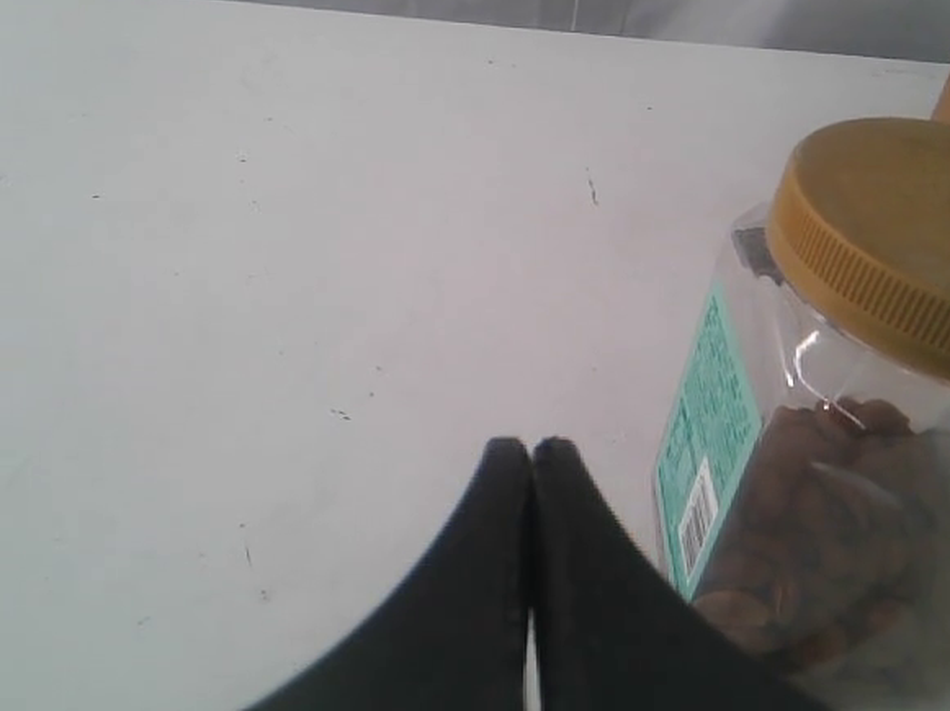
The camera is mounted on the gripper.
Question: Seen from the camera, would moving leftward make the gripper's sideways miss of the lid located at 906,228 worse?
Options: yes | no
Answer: yes

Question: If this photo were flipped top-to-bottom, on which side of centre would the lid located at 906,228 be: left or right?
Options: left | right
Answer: right

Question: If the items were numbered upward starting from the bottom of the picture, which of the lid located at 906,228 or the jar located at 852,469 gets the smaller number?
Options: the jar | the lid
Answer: the jar

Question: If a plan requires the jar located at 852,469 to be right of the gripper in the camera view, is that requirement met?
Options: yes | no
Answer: yes

